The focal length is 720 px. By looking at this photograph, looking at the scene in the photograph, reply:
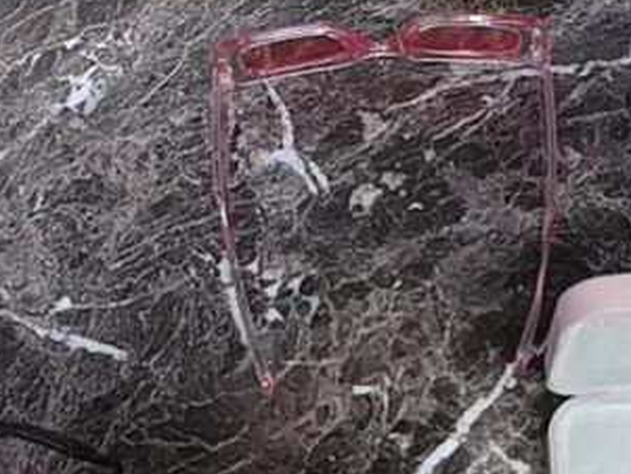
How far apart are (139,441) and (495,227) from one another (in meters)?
0.175

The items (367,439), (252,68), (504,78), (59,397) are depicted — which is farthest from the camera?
(252,68)

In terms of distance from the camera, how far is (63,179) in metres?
0.339

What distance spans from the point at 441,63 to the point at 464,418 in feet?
0.539

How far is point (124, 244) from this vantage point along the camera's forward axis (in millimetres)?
321

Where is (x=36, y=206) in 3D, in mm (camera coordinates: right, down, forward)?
(-137, -16, 336)

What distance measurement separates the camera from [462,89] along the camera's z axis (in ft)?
1.064

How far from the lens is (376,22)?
34.5 centimetres

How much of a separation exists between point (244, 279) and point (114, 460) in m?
0.095

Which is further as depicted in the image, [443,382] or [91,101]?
[91,101]

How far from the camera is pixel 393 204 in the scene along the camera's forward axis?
30.8 cm

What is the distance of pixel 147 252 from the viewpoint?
12.52 inches

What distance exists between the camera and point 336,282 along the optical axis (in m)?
0.300

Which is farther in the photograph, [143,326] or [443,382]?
[143,326]

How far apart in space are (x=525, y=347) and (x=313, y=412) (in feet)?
0.292

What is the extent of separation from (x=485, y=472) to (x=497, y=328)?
0.059m

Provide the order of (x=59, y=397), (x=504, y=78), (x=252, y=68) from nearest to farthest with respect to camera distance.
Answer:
(x=59, y=397), (x=504, y=78), (x=252, y=68)

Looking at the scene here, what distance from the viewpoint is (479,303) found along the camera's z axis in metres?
0.287

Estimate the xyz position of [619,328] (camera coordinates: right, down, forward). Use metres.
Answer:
(0.095, 0.028, 0.211)

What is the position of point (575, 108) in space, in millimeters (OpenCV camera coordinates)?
(118, -61, 313)

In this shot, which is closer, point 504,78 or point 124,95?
point 504,78

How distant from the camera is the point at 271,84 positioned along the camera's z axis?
0.339 m
